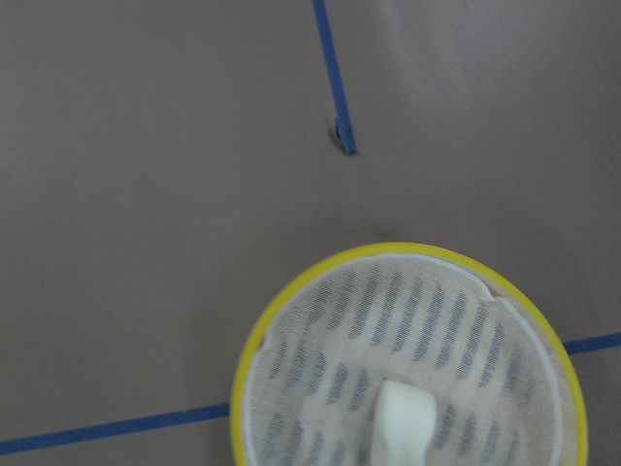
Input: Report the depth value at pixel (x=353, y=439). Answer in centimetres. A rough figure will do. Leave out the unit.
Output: 28
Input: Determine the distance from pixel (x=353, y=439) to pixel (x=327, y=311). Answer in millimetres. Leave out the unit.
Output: 81
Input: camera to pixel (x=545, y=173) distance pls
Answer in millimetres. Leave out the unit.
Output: 324
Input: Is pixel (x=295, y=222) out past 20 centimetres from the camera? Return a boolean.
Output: True
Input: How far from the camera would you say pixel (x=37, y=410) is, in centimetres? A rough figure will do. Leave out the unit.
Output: 32
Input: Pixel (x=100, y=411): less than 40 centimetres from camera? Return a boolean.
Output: True
